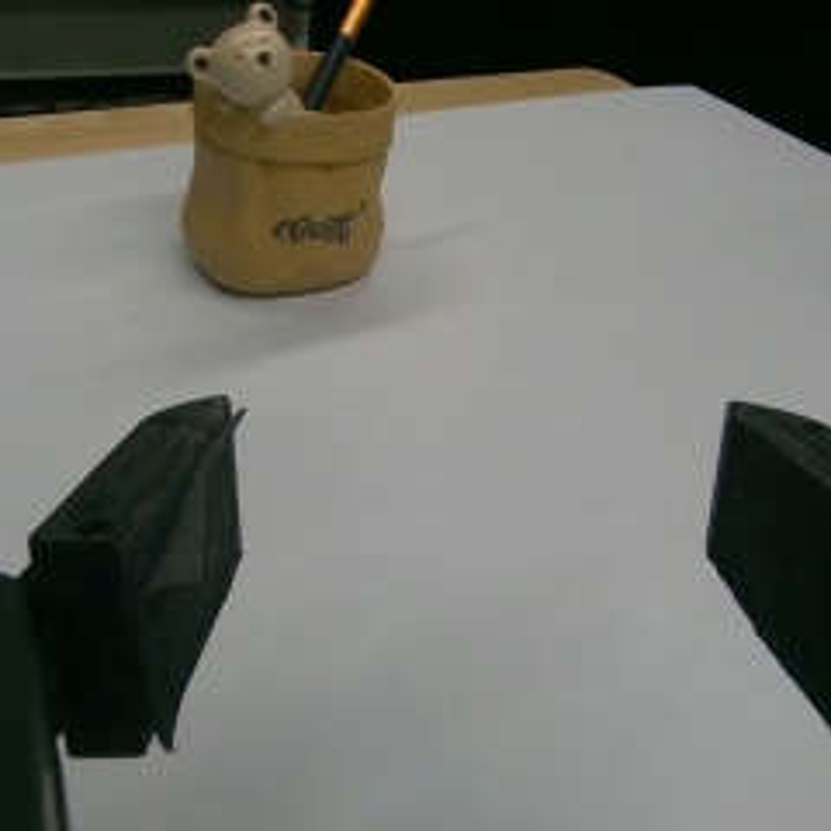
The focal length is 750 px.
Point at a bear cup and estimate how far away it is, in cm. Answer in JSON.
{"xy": [282, 202], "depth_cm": 28.4}
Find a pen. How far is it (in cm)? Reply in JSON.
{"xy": [337, 53], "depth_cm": 30.4}
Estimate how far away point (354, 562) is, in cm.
22.3
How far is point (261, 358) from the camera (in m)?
0.29
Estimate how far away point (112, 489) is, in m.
0.08
